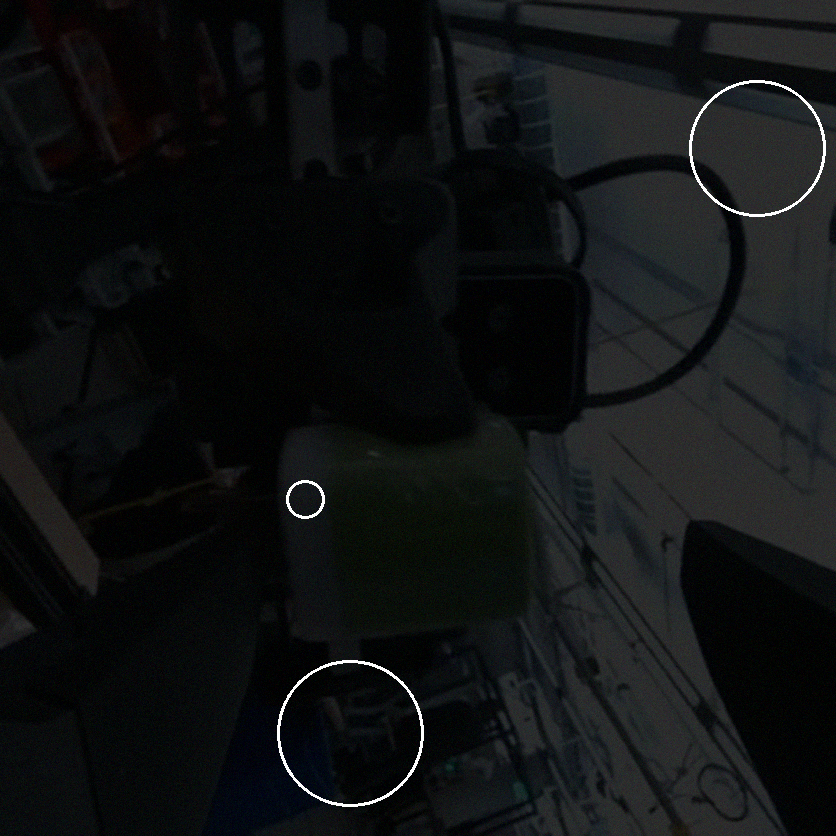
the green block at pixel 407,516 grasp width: 3.3 cm.
